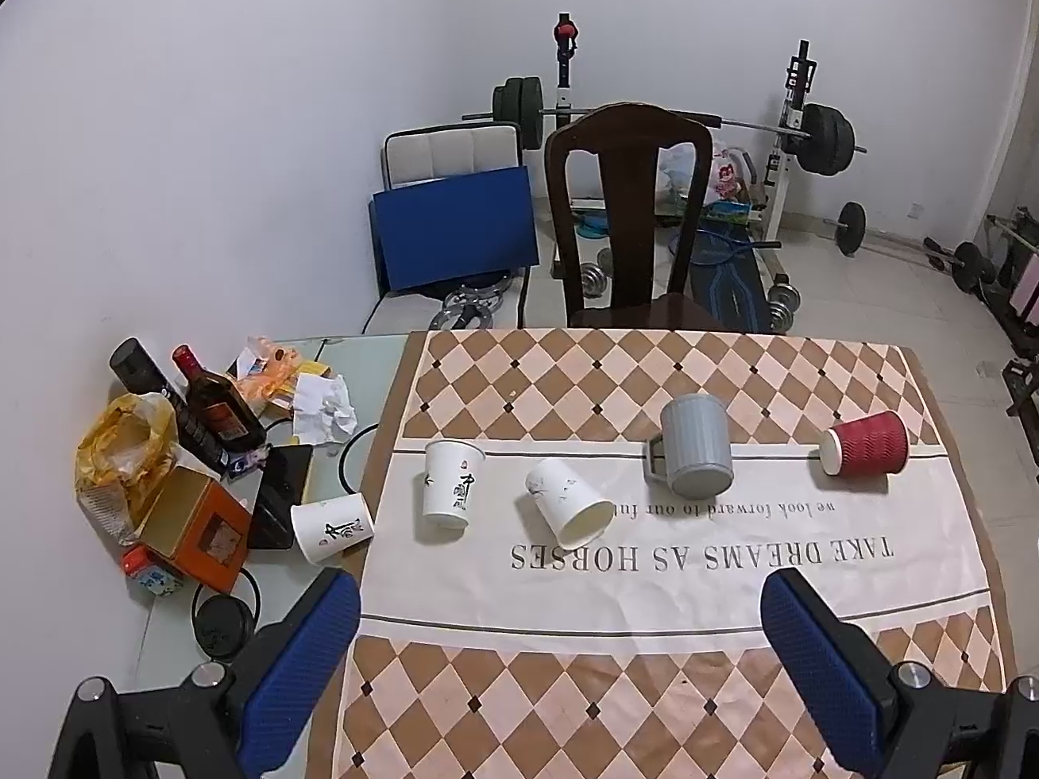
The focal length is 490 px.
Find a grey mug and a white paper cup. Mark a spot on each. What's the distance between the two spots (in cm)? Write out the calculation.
Grey mug: at (693, 443), depth ≈ 55.0 cm
White paper cup: at (573, 507), depth ≈ 51.3 cm
Gap in the image plane ≈ 15.5 cm
Depth gap = 55.0 - 51.3 = 3.7 cm
Total distance = sqrt(gap in the image plane^2 + depth gap^2) = sqrt(15.5^2 + 3.7^2) = 15.9 cm
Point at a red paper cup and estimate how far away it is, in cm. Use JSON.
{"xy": [864, 446], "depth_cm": 54.8}
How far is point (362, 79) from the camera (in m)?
0.99
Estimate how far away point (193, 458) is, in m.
0.55
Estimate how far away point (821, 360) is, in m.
0.73
